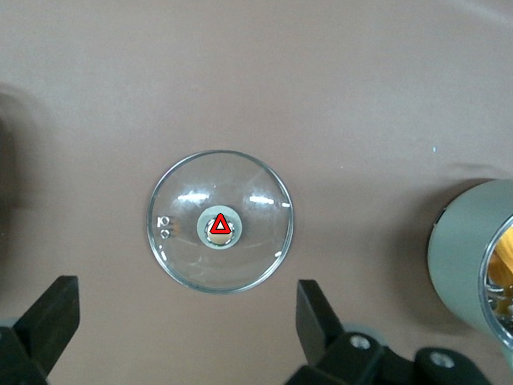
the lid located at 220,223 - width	24.1 centimeters.
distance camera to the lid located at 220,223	56.0 centimeters.
